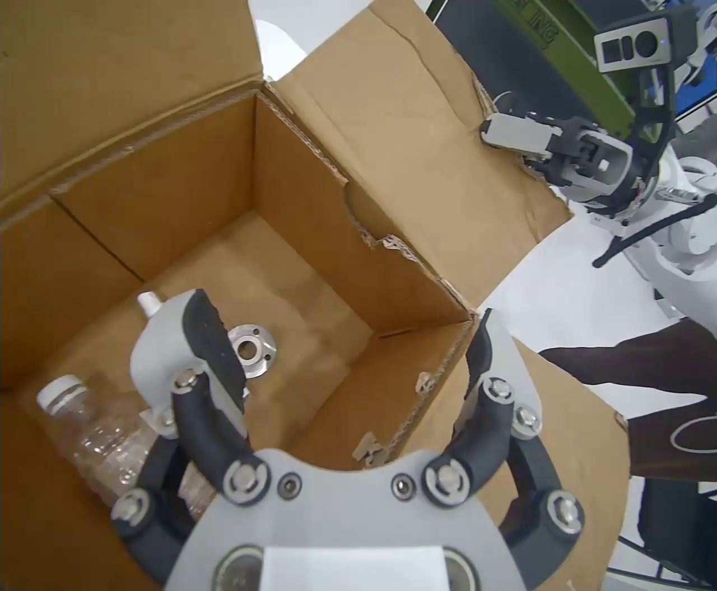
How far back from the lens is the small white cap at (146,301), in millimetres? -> 253
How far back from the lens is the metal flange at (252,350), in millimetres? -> 277
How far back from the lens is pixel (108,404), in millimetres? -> 219
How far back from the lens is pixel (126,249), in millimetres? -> 207
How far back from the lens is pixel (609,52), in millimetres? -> 187
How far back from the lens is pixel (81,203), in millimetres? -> 147
